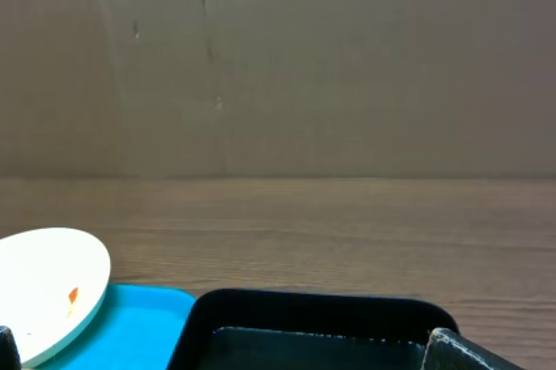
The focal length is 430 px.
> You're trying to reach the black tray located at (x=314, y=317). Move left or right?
right
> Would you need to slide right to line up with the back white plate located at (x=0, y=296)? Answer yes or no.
no
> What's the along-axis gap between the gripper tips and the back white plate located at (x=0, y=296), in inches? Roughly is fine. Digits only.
10
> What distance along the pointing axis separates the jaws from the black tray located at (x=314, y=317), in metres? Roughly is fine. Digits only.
0.19
